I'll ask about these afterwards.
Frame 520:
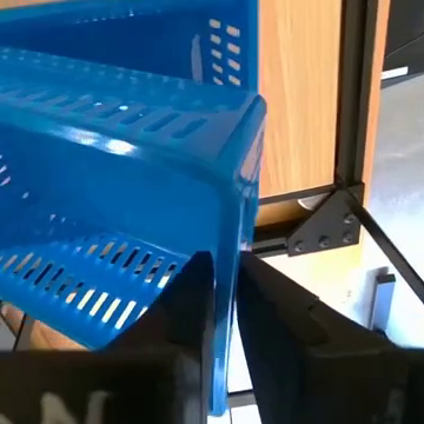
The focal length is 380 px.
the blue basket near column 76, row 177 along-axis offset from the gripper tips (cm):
7.2
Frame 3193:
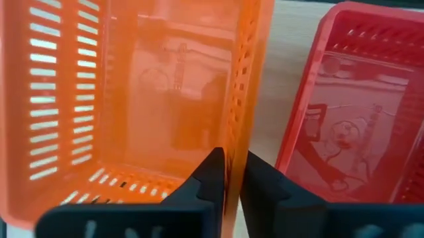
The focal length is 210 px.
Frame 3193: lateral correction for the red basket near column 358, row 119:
right
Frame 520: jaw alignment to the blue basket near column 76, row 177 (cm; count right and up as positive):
[-5.9, 0.9]
